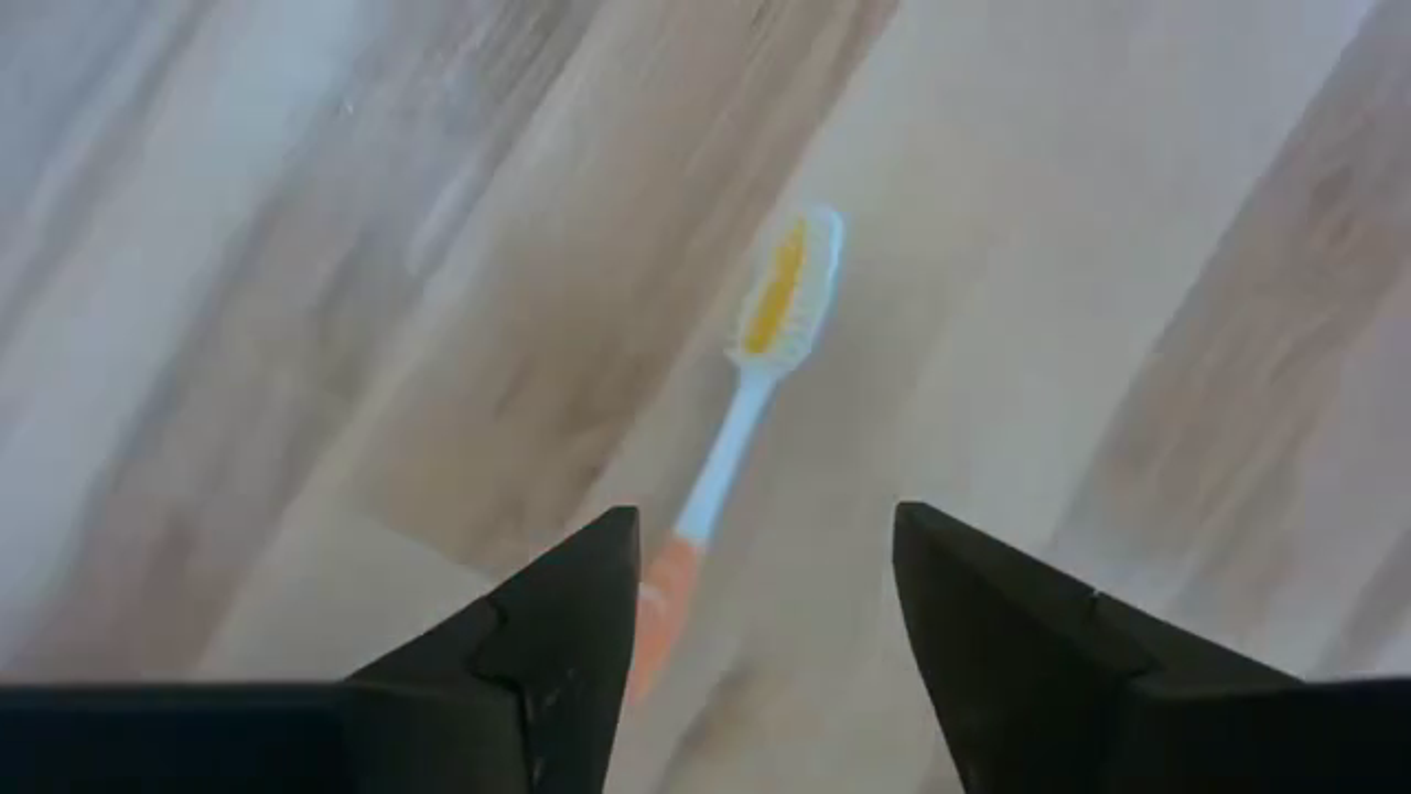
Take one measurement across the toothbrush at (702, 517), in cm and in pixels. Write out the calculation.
Real span: about 10.3 cm
Edges: (629, 700), (825, 209)
Span in pixels = sqrt((825 - 629)^2 + (700 - 209)^2) = 529 px
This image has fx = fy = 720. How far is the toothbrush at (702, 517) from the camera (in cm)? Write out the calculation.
Distance from the camera = focal length * real span / span in pixels = 720 * 10.3 / 529 = 14.0 cm
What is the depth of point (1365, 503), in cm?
17.0
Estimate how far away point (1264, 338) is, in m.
0.157
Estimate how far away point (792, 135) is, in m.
0.130
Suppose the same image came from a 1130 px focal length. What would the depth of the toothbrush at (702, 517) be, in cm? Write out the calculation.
Distance from the camera = focal length * real span / span in pixels = 1130 * 10.3 / 529 = 22.0 cm
